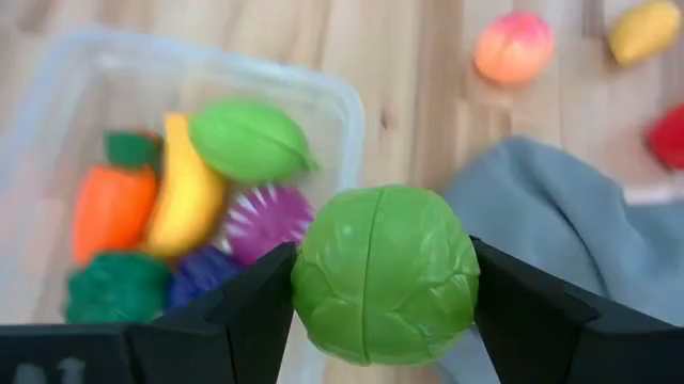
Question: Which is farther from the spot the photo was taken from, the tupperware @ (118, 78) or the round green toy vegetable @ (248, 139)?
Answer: The tupperware.

